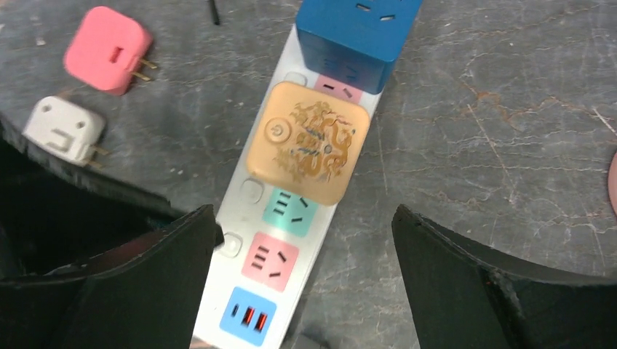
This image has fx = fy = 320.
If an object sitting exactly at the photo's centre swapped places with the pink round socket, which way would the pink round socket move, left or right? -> Left
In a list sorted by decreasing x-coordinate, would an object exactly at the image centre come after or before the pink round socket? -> After
